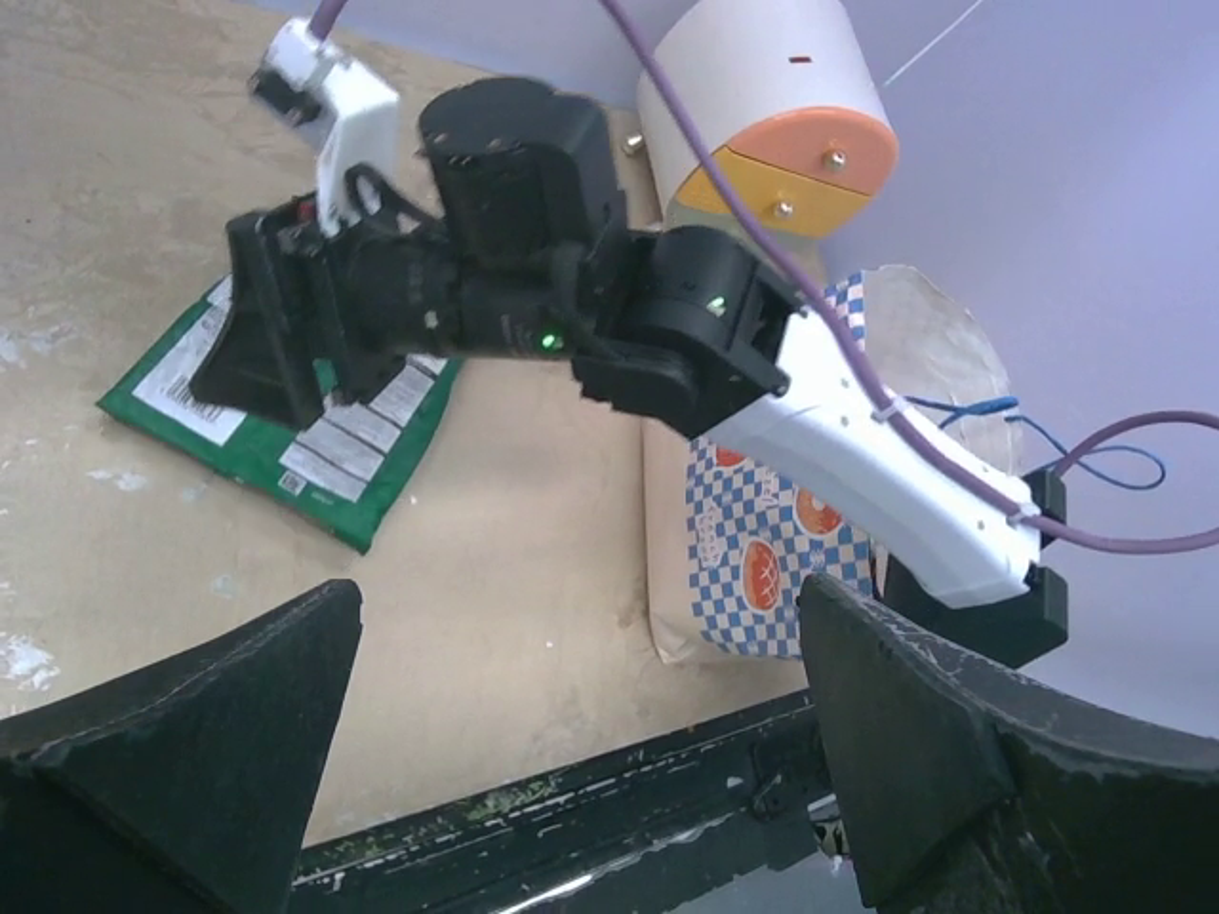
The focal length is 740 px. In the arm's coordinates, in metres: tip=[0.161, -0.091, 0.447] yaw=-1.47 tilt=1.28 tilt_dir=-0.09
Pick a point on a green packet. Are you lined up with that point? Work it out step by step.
Green packet: pixel (339, 475)
Going straight down, the gripper lands at: (251, 713)
Offset right in the image ≈ 0.027 m
Offset up in the image ≈ 0.163 m
Image right, in the arm's axes = (cos(yaw), sin(yaw)) = (cos(-1.47), sin(-1.47)) = (0.101, -0.995)
Image up, in the arm's axes = (-sin(yaw), cos(yaw)) = (0.995, 0.101)
Move = offset right × image right + offset up × image up = 0.027 × (0.101, -0.995) + 0.163 × (0.995, 0.101) = (0.165, -0.010) m
New position = tip + move = (0.161, -0.091) + (0.165, -0.010) = (0.326, -0.101) m
Length of the move = √(0.165² + (-0.010)²) = 0.165 m
Lined up (within 0.02 m)? 0.165 ≥ 0.02, so no
